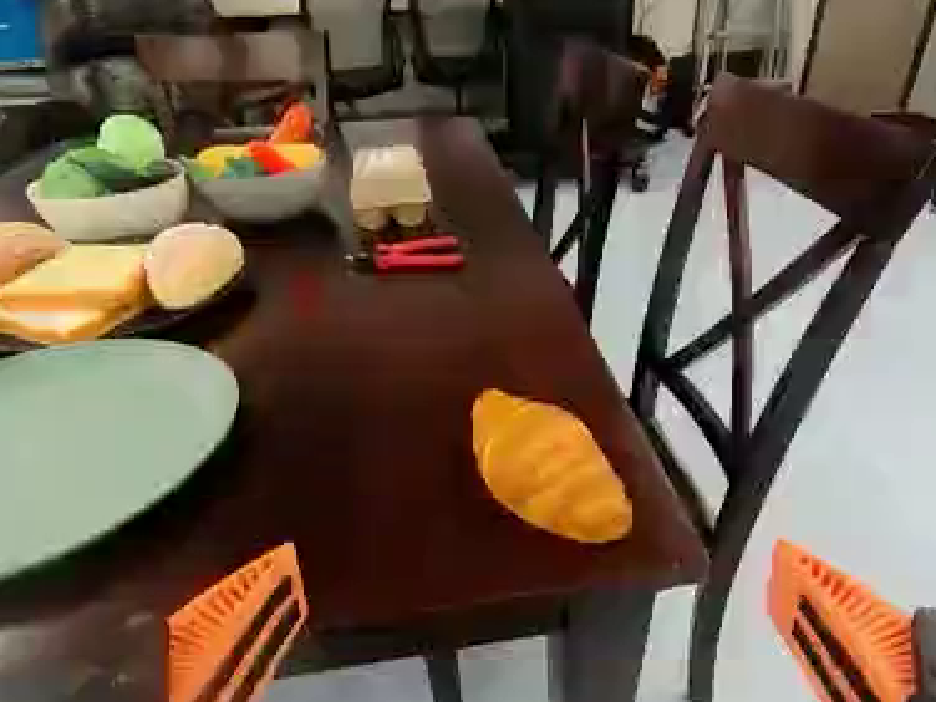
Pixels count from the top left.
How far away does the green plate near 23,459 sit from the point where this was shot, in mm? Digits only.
384
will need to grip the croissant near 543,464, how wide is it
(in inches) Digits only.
2.6
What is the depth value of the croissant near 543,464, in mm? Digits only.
331
